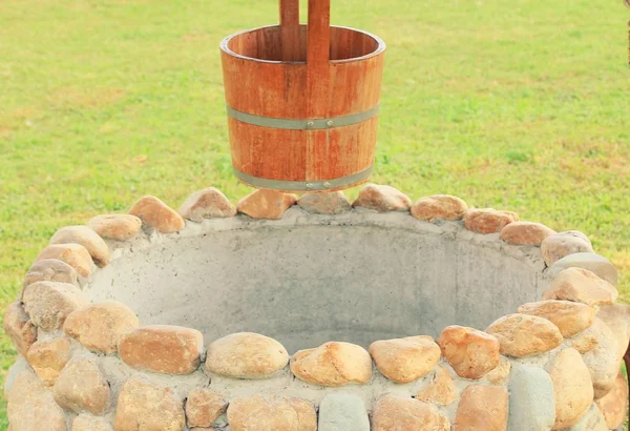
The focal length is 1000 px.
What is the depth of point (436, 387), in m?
2.729
